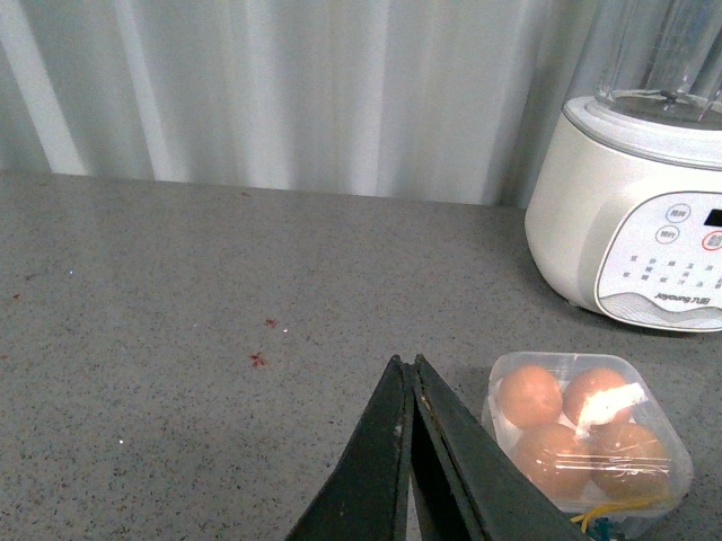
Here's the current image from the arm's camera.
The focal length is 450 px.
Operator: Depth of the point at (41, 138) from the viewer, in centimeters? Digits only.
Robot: 65.0
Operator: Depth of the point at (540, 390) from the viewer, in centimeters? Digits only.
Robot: 29.3
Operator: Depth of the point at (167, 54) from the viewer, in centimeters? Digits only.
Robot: 56.7
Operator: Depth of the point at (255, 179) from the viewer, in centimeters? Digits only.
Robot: 65.1
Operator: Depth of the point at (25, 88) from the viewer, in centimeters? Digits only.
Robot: 60.8
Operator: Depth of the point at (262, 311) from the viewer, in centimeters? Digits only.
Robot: 42.5
